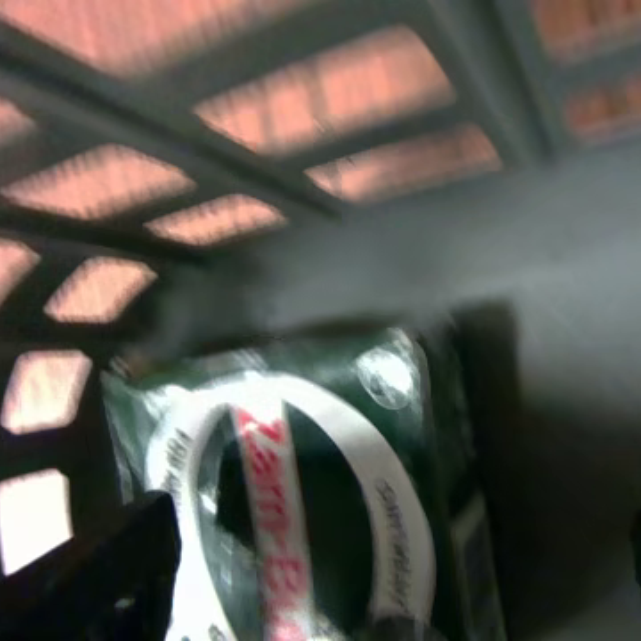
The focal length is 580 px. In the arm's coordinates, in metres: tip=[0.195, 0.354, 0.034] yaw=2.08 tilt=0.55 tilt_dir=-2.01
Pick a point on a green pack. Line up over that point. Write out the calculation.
Green pack: at (298, 435)
Going straight down, the gripper lands at: (397, 526)
Gap right in the image: about -0.013 m
Gap up in the image: about 0.015 m
Image right, in the arm's axes = (cos(yaw), sin(yaw)) = (cos(2.08), sin(2.08)) = (-0.487, 0.873)
Image up, in the arm's axes = (-sin(yaw), cos(yaw)) = (-0.873, -0.487)
Move = gap right * image right + gap up * image up = -0.013 * (-0.487, 0.873) + 0.015 * (-0.873, -0.487) = (-0.007, -0.019) m
Goal = tip + move = (0.195, 0.354) + (-0.007, -0.019) = (0.188, 0.335) m
Length of the move = sqrt((-0.007)^2 + (-0.019)^2) = 0.02025 m
Lined up before moving (within 0.02 m)? 0.02025 >= 0.02, so no
